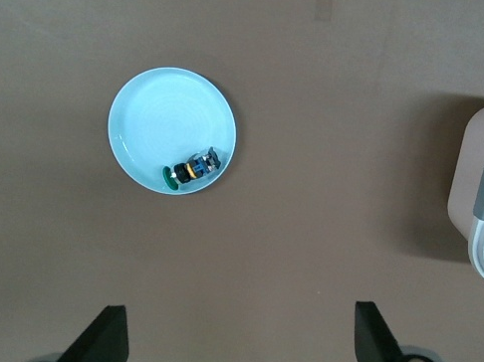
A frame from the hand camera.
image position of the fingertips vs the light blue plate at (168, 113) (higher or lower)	lower
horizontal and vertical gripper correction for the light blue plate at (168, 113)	0.136 meters to the left / 0.102 meters up
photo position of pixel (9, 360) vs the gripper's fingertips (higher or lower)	lower
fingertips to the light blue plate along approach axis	0.413 meters
